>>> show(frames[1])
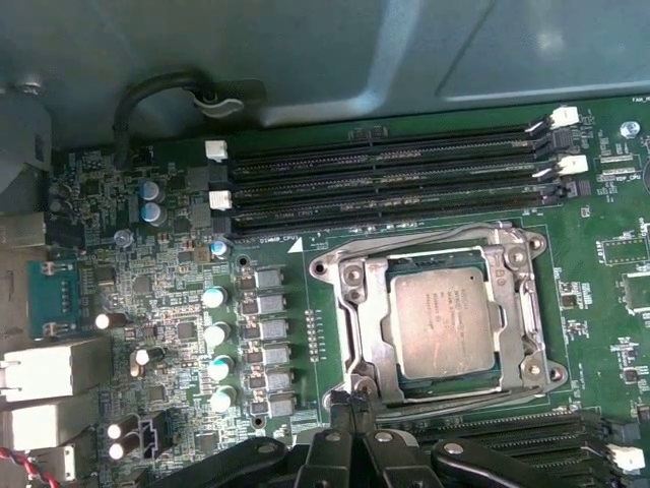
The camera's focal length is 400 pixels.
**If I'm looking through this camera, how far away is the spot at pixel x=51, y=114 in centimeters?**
14.3

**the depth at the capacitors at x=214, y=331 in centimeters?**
16.0

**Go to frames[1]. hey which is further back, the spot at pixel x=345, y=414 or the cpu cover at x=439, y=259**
cpu cover at x=439, y=259

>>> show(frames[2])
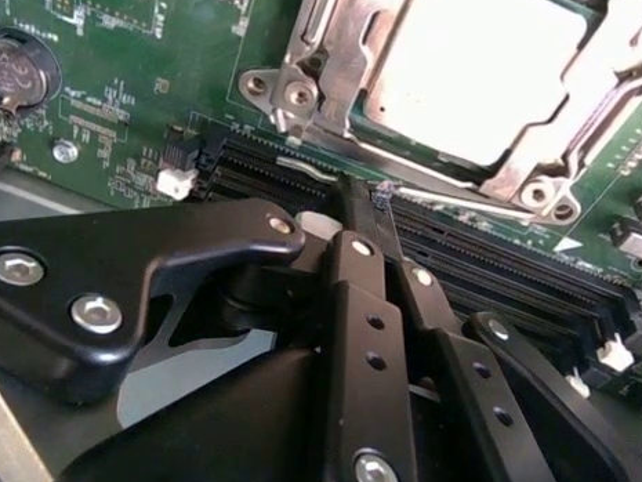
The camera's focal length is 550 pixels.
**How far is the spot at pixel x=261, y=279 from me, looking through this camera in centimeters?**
10.7

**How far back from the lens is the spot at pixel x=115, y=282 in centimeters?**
7.8

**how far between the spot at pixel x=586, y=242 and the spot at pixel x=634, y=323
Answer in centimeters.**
2.7

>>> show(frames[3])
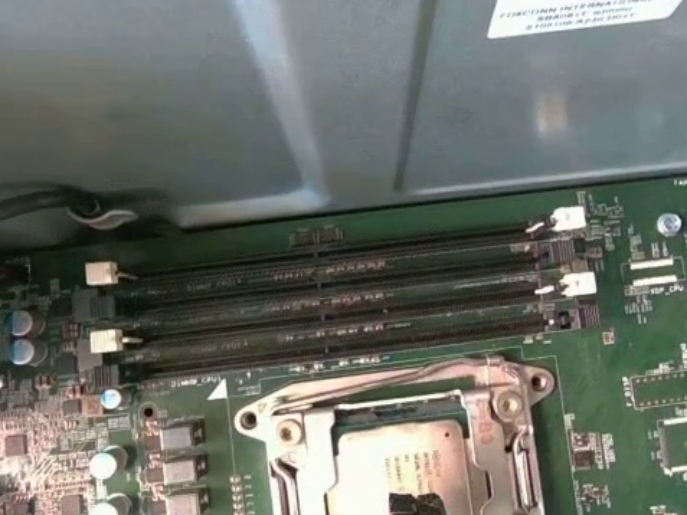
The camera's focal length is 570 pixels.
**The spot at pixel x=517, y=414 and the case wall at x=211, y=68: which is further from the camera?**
spot at pixel x=517, y=414

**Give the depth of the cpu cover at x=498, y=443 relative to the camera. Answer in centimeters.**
17.0

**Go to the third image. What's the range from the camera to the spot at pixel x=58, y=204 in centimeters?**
15.8

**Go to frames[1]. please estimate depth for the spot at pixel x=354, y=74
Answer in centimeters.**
15.0

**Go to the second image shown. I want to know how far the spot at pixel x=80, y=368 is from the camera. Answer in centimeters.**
6.6

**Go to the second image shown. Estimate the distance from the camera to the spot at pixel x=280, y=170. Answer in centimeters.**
16.1

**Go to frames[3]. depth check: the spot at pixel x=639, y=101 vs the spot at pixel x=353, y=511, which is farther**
spot at pixel x=353, y=511

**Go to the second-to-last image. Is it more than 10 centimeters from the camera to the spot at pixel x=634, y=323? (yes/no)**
yes

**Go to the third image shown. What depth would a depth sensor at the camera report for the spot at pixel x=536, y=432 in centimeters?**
17.7

